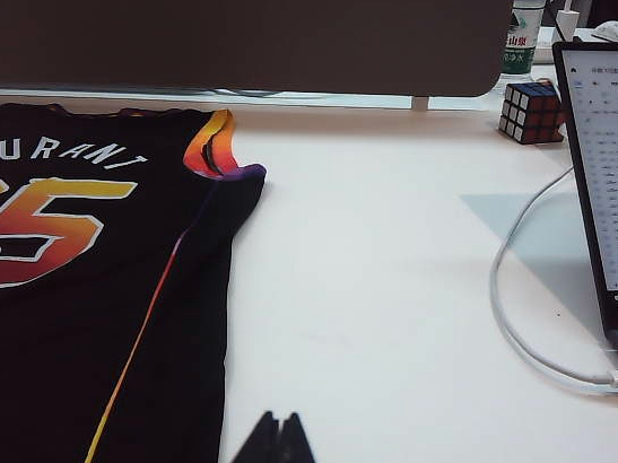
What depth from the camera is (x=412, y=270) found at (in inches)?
15.20

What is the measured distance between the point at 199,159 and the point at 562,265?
1.208ft

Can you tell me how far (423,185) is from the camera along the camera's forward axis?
1.682 ft

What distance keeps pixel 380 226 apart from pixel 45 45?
547 millimetres

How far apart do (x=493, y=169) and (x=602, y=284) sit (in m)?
0.254

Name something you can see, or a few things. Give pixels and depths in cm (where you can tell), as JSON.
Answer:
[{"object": "bottle", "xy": [524, 23], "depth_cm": 72.7}, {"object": "white cable", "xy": [514, 335]}, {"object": "basketball jersey", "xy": [79, 305], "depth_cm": 34.3}]

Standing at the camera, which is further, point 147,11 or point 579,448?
point 147,11

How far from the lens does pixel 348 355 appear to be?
1.017ft

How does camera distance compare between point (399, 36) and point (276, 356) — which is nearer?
point (276, 356)

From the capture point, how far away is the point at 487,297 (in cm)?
35.8

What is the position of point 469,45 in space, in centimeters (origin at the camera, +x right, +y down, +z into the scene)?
(20.8, -24.1, 66.0)

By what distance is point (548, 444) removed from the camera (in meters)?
0.256

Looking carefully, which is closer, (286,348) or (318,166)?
(286,348)

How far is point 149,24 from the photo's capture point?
679mm

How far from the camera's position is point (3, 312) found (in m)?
0.337

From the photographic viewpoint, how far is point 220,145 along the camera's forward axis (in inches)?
23.45

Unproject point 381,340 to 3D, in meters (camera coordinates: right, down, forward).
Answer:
(0.045, 0.069, 0.321)
